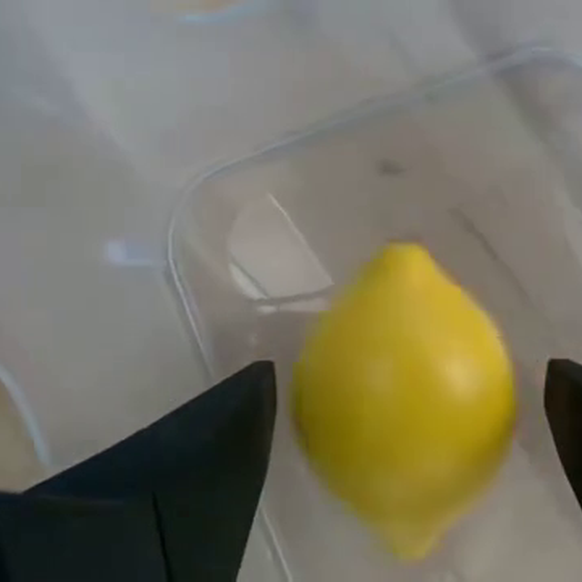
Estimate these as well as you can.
### If a divider were set up midway between the tupperware at pixel (568, 212) and the lemon at pixel (404, 393), which compartment would the tupperware at pixel (568, 212) end up in, from the camera's view: right or left?
[a] left
[b] right
b

### To move the lemon at pixel (404, 393) away from the middle of the image, do I slide it right or left?
[a] left
[b] right
b

### Sweeping upward from the bottom border of the picture, would the lemon at pixel (404, 393) be reached before the tupperware at pixel (568, 212)?
[a] yes
[b] no
a

